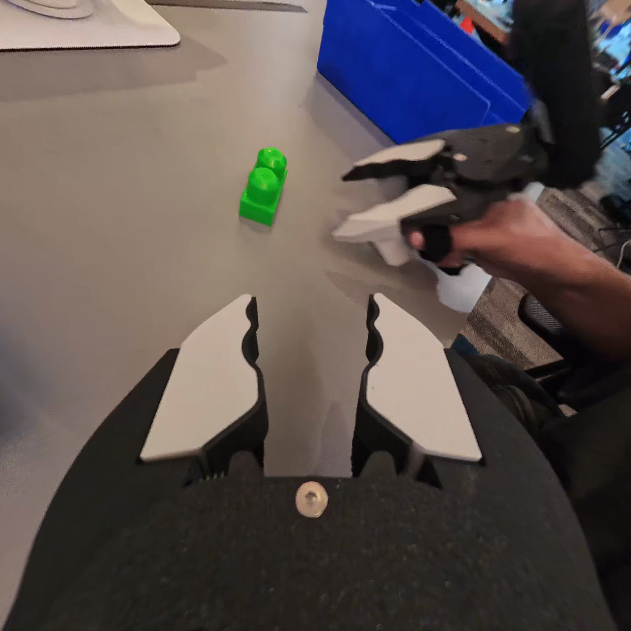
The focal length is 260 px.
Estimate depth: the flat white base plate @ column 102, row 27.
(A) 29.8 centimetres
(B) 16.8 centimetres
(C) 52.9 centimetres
(A) 29.8 centimetres

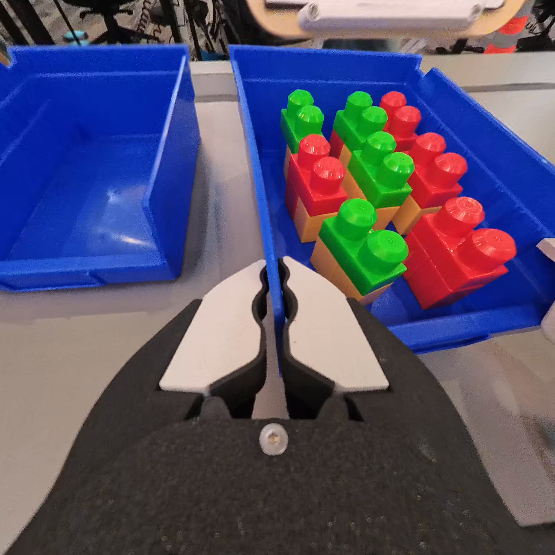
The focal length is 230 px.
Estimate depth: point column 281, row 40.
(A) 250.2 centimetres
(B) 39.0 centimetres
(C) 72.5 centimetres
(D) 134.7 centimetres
(D) 134.7 centimetres

